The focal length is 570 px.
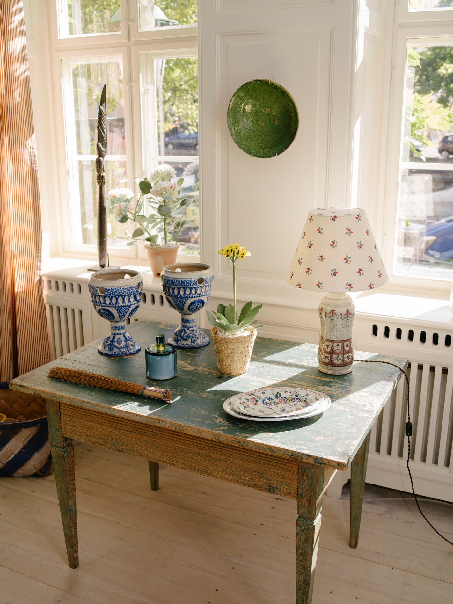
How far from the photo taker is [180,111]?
2784 mm

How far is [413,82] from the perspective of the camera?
229cm

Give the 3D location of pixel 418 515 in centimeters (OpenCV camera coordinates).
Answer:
(76, 85, 224)

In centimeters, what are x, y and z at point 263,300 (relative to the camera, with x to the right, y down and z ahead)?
(16, -1, 235)

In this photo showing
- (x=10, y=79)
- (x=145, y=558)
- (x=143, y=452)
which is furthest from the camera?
(x=10, y=79)

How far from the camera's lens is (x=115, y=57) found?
2832 mm

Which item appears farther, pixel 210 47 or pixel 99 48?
pixel 99 48

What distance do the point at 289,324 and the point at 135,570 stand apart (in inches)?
42.6

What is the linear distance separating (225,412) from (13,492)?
1325 millimetres

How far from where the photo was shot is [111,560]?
6.57ft

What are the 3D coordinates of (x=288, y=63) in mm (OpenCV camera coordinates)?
(234, -895, 2115)

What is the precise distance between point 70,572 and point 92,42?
2.41 metres

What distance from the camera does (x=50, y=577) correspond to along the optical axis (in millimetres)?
1927

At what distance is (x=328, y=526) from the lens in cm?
218

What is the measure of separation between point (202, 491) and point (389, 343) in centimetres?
100

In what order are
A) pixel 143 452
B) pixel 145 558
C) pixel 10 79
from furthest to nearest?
pixel 10 79 → pixel 145 558 → pixel 143 452

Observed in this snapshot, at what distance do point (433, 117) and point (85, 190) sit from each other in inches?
71.5

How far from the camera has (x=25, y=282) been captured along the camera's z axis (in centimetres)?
268

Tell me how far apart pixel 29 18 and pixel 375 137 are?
1844 millimetres

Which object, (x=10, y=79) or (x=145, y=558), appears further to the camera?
(x=10, y=79)

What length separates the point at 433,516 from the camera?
223 cm

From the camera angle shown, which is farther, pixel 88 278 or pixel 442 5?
pixel 88 278

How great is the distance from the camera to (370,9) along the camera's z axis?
211 centimetres
